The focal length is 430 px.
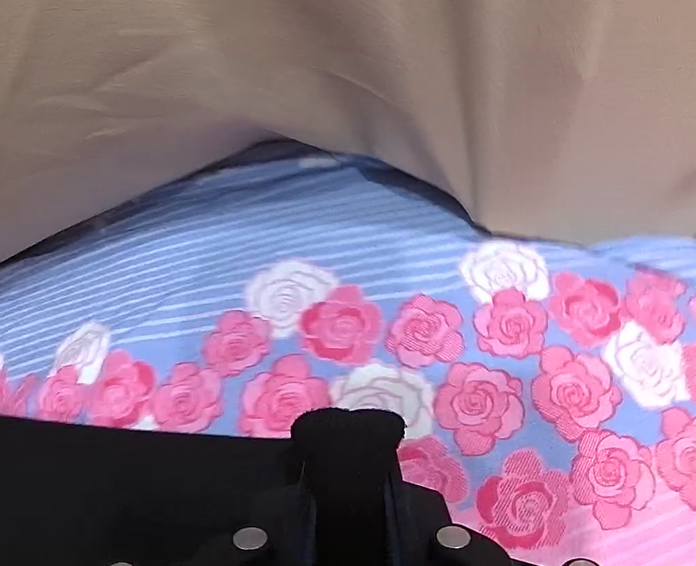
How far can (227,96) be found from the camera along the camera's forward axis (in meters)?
0.162

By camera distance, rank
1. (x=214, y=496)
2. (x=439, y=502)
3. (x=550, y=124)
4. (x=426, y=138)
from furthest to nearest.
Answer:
1. (x=426, y=138)
2. (x=550, y=124)
3. (x=214, y=496)
4. (x=439, y=502)

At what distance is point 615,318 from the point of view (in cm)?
15.4

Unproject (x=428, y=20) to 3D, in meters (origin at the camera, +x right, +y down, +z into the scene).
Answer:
(0.027, -0.091, 0.124)

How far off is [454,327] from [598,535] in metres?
0.095

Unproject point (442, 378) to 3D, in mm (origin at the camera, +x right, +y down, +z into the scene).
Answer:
(34, 34, 149)

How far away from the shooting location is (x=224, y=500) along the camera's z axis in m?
0.119

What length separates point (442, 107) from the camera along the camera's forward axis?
151 mm

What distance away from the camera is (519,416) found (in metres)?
0.133

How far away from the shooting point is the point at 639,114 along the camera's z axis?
0.134 metres

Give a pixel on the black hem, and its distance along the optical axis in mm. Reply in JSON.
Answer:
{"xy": [52, 485], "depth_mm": 123}

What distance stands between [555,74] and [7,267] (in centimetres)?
33.8

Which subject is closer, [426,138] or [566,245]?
[426,138]

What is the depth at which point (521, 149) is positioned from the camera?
0.156 metres

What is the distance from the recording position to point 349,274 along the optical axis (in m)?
0.187

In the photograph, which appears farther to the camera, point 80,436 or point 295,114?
point 295,114

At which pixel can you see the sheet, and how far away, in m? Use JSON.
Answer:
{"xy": [488, 357], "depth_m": 0.152}

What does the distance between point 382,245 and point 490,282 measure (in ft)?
0.172

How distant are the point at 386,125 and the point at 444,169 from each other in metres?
0.031
